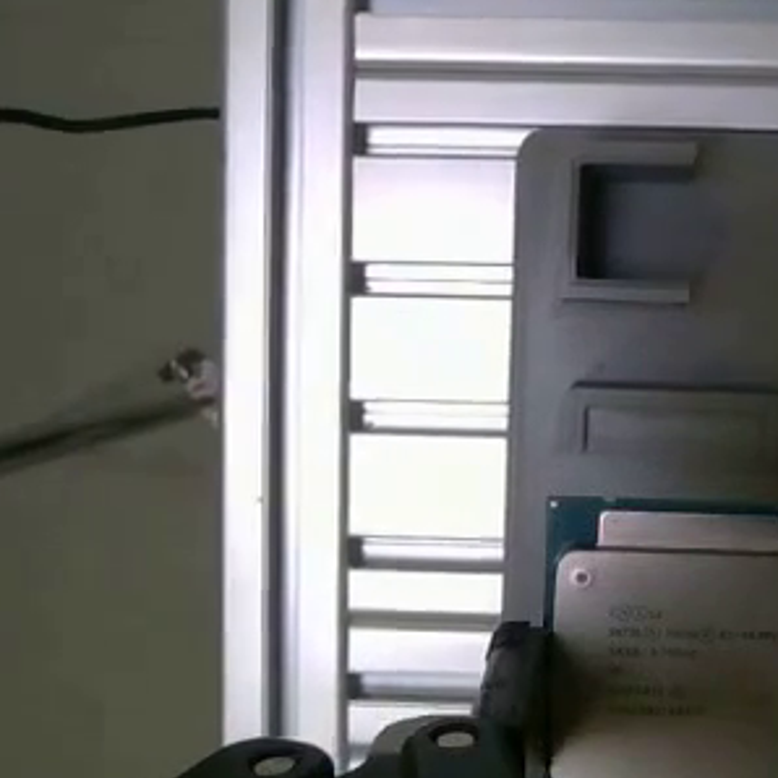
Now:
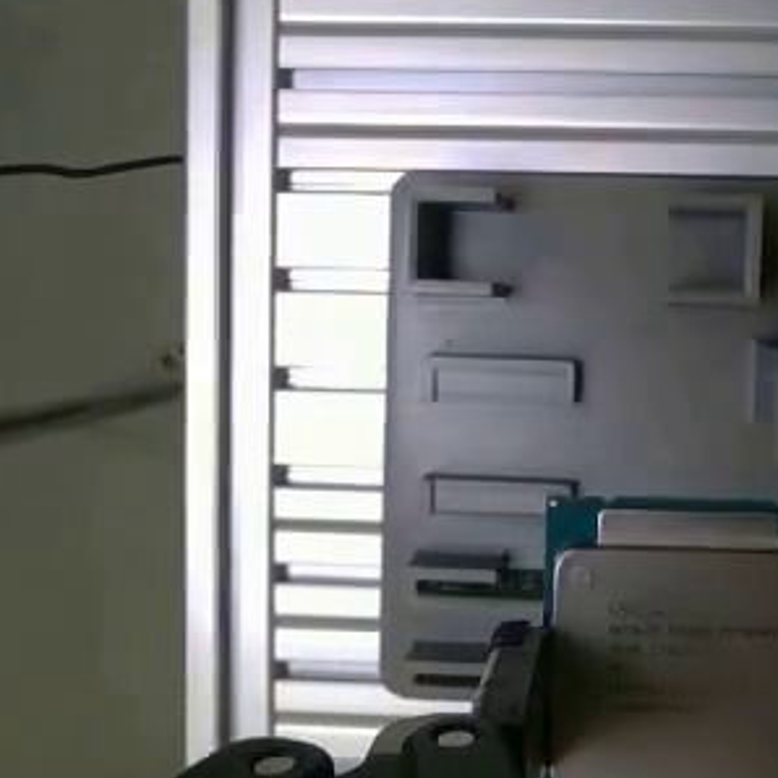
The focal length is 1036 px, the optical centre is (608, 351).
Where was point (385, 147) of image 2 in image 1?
[509, 94]
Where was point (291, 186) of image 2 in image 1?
[371, 149]
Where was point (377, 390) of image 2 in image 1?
[495, 431]
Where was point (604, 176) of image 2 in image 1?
out of view
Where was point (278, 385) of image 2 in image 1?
[352, 423]
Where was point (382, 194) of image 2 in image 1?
[505, 159]
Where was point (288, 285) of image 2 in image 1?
[367, 287]
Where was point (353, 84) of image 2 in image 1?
[463, 6]
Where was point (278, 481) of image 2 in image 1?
[351, 556]
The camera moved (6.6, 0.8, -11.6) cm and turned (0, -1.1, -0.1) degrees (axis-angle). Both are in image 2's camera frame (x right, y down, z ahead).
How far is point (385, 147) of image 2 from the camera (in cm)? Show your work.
In image 1: (509, 94)
Lens distortion: small
Corrected for the turn = (509, 94) rotated by (0, 1.1, 0.1) degrees = (529, 94)
Parallax in x = 529 − 385 = 144 px
Pixels from centre = 529 − 608 = -79 px
Depth = (focal length × move right − pixels from centre × move ahead) ÷ parallax = (1036 × 6.6 − (-79) × (-11.6)) ÷ 144 = (6837.6 − 916.4) ÷ 144 = 5921.2 ÷ 144 = 41.1 cm
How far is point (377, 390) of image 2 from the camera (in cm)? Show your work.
In image 1: (495, 431)
Lens distortion: small
Corrected for the turn = (495, 431) rotated by (0, 1.1, 0.1) degrees = (515, 431)
Parallax in x = 515 − 377 = 138 px
Pixels from centre = 515 − 608 = -93 px
Depth = (focal length × move right − pixels from centre × move ahead) ÷ parallax = (1036 × 6.6 − (-93) × (-11.6)) ÷ 138 = (6837.6 − 1078.8) ÷ 138 = 5758.8 ÷ 138 = 41.7 cm
